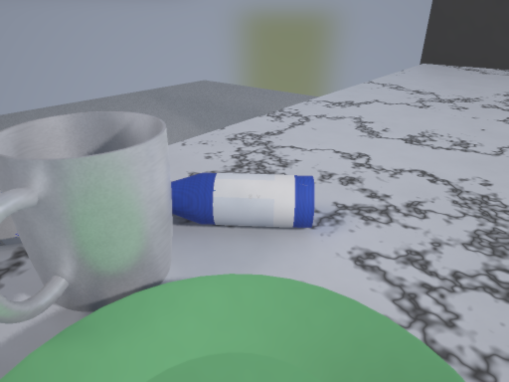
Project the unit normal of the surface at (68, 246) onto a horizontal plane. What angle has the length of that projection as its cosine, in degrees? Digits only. 4
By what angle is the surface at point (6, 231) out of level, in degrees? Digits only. 32
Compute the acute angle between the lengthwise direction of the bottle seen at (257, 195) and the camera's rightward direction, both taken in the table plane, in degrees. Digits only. 3
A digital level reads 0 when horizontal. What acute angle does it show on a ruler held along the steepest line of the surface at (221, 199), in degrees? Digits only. 63
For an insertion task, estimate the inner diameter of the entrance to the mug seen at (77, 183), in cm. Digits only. 9
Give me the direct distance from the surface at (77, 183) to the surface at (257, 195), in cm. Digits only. 13
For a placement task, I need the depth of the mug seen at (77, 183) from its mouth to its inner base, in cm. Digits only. 9
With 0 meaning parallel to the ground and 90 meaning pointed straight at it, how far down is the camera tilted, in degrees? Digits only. 26
